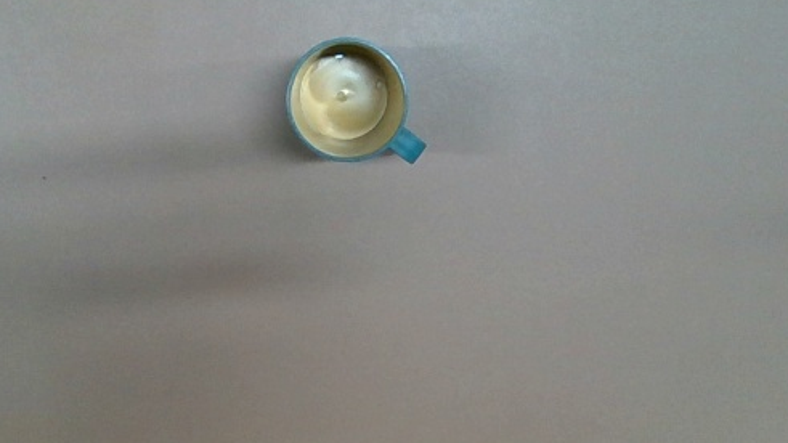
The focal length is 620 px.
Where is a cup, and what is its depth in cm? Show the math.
Position in the image: (347, 87)
Edge pixels: (286, 98), (406, 100)
Span in pixels = sqrt((406 - 286)^2 + (100 - 98)^2) = 120 px
Actual span: about 9.3 cm
Distance = focal length * actual span / span in pixels = 620 * 9.3 / 120 = 48.0 cm
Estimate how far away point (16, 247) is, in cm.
54.9
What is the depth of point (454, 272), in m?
0.55
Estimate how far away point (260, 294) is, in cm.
55.8
